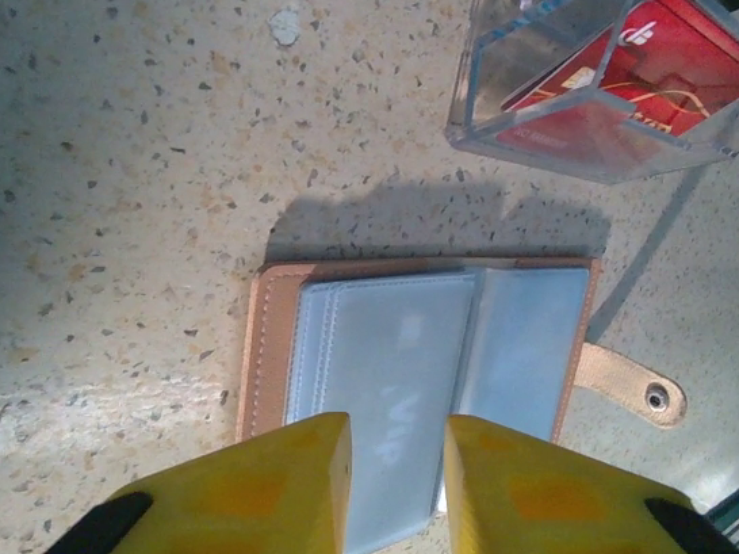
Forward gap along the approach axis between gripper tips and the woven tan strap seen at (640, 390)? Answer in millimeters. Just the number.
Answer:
108
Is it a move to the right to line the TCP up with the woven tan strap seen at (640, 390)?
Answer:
Yes.
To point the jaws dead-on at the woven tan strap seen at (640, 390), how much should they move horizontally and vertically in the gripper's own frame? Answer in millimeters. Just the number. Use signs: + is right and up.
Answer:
[105, -84]
